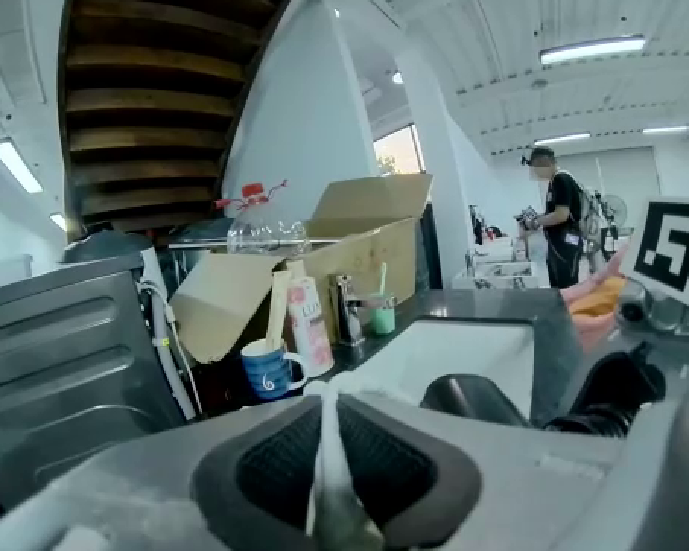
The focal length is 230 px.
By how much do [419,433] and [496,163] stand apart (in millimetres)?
5183

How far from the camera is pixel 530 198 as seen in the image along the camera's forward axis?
3.592 metres

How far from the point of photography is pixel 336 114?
107.9 centimetres

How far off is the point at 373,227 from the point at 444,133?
1192 mm

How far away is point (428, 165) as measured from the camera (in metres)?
1.598

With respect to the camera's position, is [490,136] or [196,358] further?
[490,136]

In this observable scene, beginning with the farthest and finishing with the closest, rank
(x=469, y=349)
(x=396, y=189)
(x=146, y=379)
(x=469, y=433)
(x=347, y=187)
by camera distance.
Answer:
(x=347, y=187), (x=396, y=189), (x=469, y=349), (x=146, y=379), (x=469, y=433)

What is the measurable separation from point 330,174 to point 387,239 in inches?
28.45

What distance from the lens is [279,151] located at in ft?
4.575

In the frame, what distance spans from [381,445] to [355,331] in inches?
17.36

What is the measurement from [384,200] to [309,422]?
0.944m

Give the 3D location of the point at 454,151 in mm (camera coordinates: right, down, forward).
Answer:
(796, -884, 1473)

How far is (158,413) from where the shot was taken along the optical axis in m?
0.333

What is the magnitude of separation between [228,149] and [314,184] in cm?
92.2

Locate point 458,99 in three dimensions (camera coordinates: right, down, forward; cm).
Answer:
(149.1, -222.2, 238.6)

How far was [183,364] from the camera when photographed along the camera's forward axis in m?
0.442

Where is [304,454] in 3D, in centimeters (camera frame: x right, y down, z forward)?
(-1.6, 8.1, 8.6)

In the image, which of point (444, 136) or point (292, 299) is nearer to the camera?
point (292, 299)

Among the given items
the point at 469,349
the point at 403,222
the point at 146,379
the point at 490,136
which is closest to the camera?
the point at 146,379

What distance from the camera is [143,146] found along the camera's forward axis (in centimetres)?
110.5

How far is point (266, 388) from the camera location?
1.022 feet

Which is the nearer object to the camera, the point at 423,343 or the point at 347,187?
the point at 423,343

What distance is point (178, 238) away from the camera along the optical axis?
3.811ft
